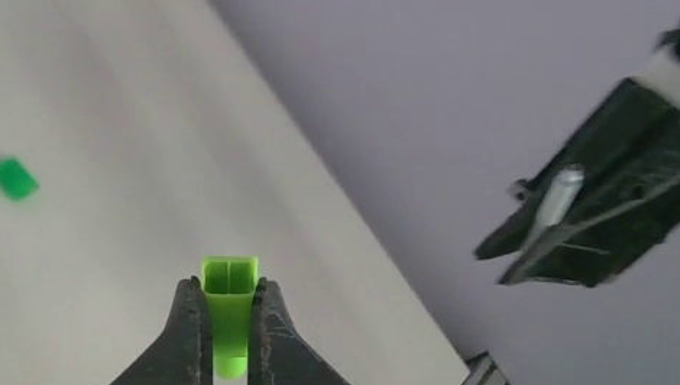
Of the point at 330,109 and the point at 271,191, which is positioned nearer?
the point at 271,191

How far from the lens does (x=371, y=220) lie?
877mm

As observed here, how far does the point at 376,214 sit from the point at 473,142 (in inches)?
6.35

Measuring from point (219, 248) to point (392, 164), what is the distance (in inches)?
13.36

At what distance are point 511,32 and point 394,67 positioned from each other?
0.475ft

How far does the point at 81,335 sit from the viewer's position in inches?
16.38

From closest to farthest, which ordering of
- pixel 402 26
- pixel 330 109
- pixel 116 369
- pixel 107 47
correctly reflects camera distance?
pixel 116 369
pixel 107 47
pixel 402 26
pixel 330 109

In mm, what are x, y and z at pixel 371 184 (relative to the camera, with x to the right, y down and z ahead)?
(38, -10, 869)

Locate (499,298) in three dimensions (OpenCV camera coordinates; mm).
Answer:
(198, 136, 824)

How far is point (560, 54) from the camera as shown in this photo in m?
0.752

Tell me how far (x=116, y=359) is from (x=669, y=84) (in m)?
0.379

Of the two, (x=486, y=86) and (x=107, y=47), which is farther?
(x=486, y=86)

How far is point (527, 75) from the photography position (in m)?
0.769

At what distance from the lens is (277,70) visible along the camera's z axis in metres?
0.903

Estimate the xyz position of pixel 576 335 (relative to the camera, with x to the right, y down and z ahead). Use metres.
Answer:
(0.280, 0.173, 0.791)

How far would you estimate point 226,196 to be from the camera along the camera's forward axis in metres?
0.636

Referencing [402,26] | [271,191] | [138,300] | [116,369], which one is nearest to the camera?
[116,369]

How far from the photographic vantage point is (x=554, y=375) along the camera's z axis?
80.9 centimetres

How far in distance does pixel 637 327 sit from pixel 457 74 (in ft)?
1.180

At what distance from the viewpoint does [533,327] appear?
0.811m

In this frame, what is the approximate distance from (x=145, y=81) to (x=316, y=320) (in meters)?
0.311

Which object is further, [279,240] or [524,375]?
[524,375]

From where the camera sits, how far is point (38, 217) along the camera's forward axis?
0.448m
